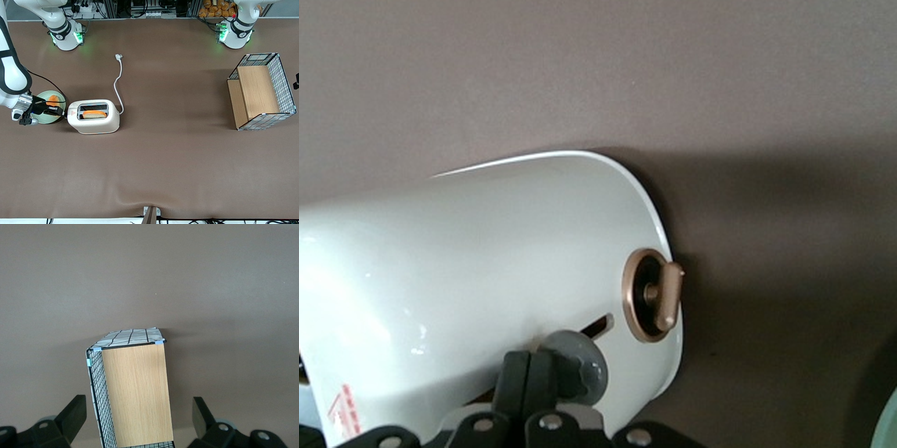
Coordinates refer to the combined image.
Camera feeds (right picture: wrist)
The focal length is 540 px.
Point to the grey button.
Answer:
(578, 368)

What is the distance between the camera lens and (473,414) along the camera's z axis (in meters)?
0.123

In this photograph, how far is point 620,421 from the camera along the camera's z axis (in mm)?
221

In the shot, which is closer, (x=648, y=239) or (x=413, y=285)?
(x=413, y=285)

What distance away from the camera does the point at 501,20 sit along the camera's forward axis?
29.7cm

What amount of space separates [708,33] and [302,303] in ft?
0.637

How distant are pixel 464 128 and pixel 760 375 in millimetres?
219

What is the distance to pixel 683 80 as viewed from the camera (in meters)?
0.248

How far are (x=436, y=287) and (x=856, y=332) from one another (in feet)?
0.574

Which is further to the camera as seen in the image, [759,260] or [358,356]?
[759,260]

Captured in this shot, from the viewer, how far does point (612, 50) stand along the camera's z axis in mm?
264

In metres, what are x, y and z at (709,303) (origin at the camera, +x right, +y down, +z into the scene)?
(0.054, 0.039, 0.264)

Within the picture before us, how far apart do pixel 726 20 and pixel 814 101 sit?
5.2cm

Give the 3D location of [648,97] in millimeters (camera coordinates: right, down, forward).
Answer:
(24, -62, 259)

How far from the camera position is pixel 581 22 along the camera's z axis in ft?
0.887

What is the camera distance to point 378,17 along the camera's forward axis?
0.352 m

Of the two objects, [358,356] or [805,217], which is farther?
[805,217]

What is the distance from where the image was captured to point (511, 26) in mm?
294
